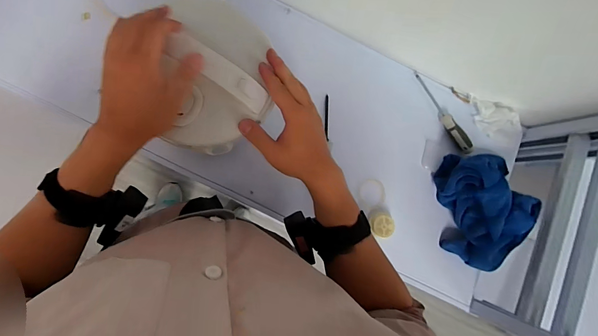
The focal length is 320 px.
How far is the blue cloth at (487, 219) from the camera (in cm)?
59.5
